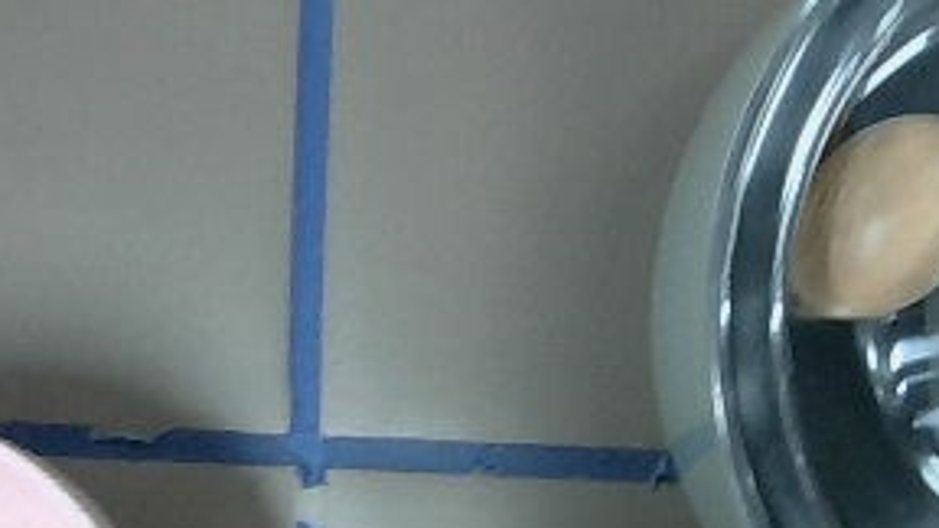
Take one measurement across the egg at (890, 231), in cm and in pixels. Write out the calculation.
Real size ≈ 5.0 cm
Edges: (890, 118), (890, 311)
Size in the image = 311 − 118 = 193 px
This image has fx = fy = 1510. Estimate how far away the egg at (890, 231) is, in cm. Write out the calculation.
Distance = focal length × real size / size in the image = 1510 × 5.0 / 193 = 39.1 cm
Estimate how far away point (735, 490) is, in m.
0.324
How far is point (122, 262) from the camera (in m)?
0.475
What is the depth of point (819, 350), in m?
0.430
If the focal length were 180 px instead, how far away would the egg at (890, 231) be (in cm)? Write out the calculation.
Distance = focal length × real size / size in the image = 180 × 5.0 / 193 = 4.7 cm
